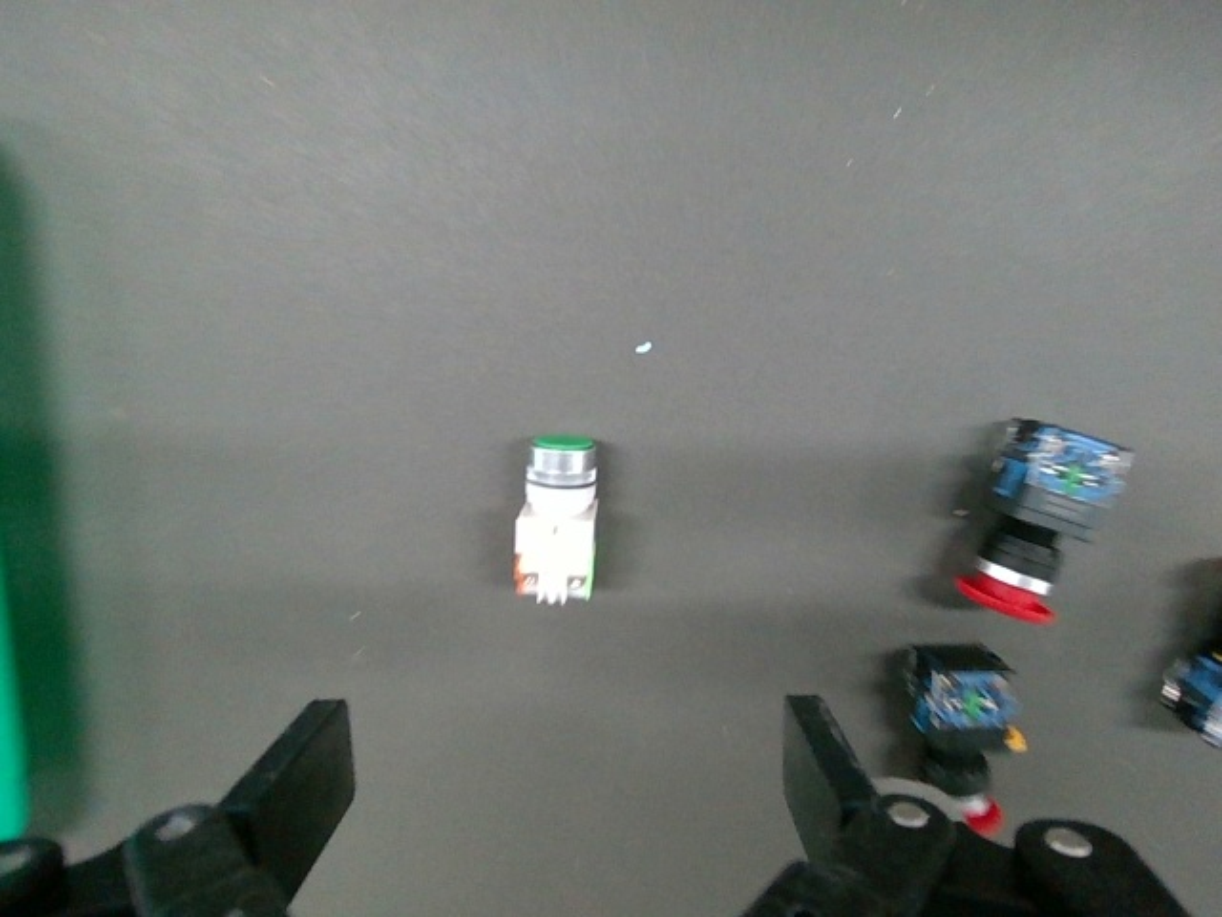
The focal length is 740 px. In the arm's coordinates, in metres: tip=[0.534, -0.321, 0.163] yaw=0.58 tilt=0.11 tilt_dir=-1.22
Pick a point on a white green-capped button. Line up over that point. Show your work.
White green-capped button: pixel (558, 520)
Going straight down, the gripper lands at: (598, 560)
Gap right in the picture: about -0.014 m
Gap up in the picture: about 0.017 m
Picture right, in the arm's axes = (cos(yaw), sin(yaw)) = (cos(0.58), sin(0.58)) = (0.836, 0.548)
Picture up, in the arm's axes = (-sin(yaw), cos(yaw)) = (-0.548, 0.836)
Move = gap right * picture right + gap up * picture up = -0.014 * (0.836, 0.548) + 0.017 * (-0.548, 0.836) = (-0.021, 0.007) m
New position = tip + move = (0.534, -0.321) + (-0.021, 0.007) = (0.513, -0.314) m
Length of the move = sqrt((-0.021)^2 + 0.007^2) = 0.022 m
Lined up before the move (within 0.02 m)? 0.022 >= 0.02, so no
